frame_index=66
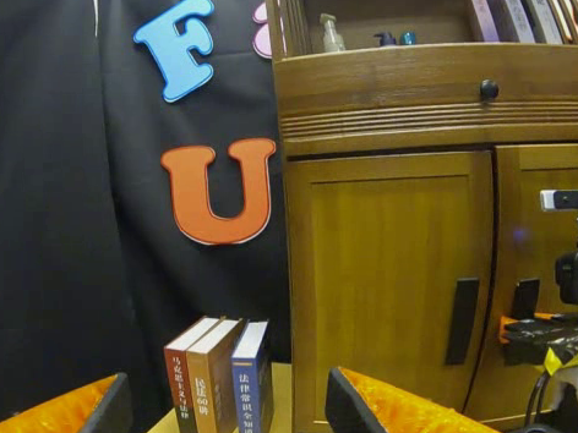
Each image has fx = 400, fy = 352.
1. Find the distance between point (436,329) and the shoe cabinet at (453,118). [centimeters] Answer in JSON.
{"answer_cm": 31.6}
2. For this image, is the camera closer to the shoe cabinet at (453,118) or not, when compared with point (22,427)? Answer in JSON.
{"answer": false}
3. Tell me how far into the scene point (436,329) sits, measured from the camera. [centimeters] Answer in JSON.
{"answer_cm": 49.7}
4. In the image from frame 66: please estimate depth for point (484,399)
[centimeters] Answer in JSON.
{"answer_cm": 49.9}
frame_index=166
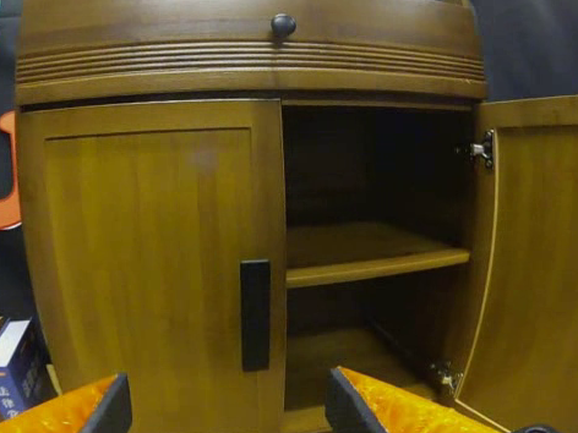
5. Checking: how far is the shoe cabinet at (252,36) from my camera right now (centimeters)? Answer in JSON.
{"answer_cm": 35.4}
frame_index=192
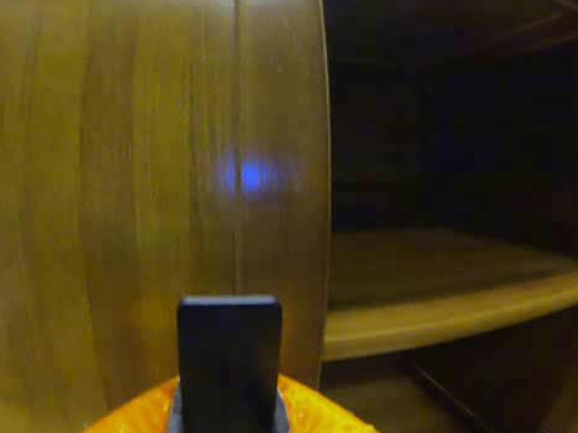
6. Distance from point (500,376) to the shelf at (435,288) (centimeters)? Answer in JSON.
{"answer_cm": 25.5}
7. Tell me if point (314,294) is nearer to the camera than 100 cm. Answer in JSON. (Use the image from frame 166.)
{"answer": true}
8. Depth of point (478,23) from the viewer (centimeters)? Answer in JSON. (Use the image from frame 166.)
{"answer_cm": 106.8}
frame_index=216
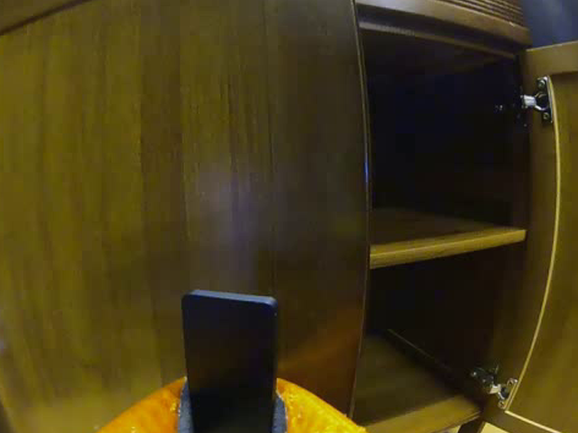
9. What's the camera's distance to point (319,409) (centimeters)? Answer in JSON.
{"answer_cm": 10.8}
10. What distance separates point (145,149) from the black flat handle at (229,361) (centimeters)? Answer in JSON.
{"answer_cm": 9.5}
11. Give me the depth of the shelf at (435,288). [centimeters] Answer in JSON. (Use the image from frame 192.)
{"answer_cm": 21.9}
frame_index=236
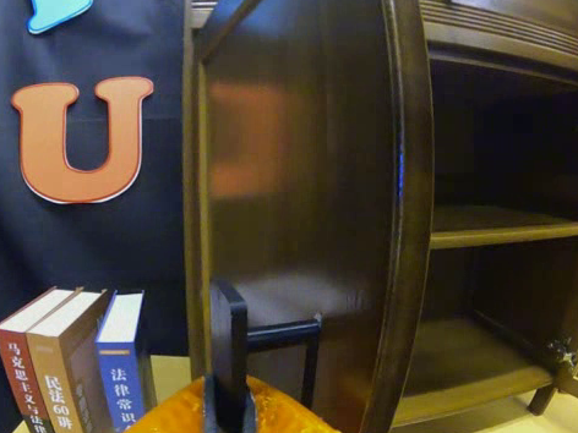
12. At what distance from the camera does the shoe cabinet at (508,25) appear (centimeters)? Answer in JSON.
{"answer_cm": 34.9}
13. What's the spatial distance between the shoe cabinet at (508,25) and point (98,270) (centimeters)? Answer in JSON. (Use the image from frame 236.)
{"answer_cm": 85.9}
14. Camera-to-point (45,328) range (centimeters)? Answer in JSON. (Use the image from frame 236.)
{"answer_cm": 32.5}
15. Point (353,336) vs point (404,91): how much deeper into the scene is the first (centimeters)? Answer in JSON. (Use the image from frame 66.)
{"answer_cm": 7.1}
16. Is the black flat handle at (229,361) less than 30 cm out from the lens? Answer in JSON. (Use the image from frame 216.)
{"answer": true}
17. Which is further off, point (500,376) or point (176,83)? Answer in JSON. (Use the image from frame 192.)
{"answer": "point (500,376)"}
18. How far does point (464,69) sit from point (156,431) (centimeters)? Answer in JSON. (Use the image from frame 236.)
{"answer_cm": 45.6}
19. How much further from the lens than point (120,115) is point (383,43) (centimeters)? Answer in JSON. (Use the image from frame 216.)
{"answer_cm": 18.4}
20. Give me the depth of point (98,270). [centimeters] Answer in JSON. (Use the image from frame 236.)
{"answer_cm": 74.8}
